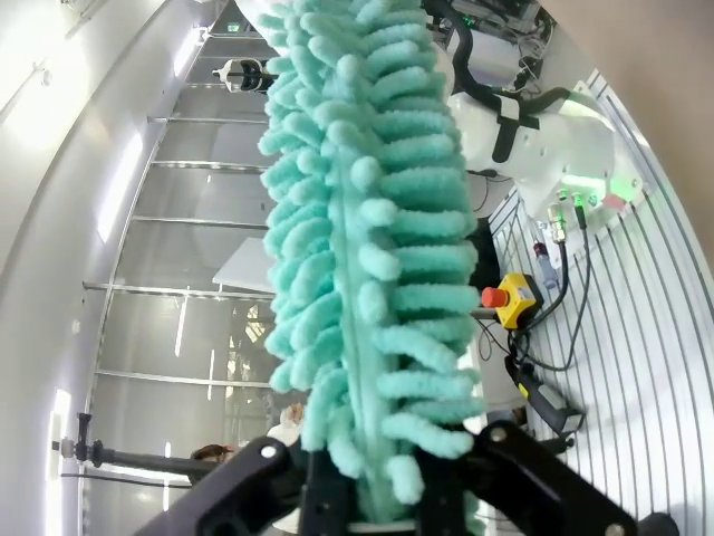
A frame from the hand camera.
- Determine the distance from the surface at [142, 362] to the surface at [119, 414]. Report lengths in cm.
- ~38.8 cm
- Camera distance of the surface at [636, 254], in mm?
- ~461 mm
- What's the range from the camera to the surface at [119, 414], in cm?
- ~215.9 cm
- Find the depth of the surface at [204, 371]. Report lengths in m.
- ~2.444 m
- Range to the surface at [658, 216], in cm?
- ~42.0 cm
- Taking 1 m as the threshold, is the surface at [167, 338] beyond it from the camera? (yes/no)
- yes
